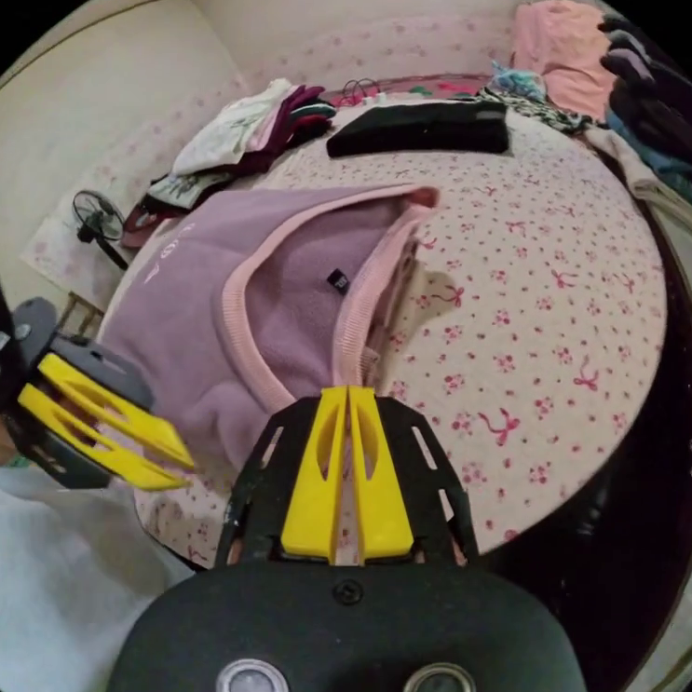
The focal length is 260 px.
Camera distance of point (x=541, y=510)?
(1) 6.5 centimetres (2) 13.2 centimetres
(2)
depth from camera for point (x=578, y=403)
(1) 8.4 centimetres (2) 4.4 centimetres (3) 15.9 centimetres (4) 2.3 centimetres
(3)
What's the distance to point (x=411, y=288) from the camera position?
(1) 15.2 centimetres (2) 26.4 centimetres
(2)
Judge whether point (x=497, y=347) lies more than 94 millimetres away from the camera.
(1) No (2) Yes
(2)
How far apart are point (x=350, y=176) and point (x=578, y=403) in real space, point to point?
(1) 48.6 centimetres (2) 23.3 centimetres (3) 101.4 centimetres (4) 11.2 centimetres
(1)
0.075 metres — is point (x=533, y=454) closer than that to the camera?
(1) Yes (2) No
(2)
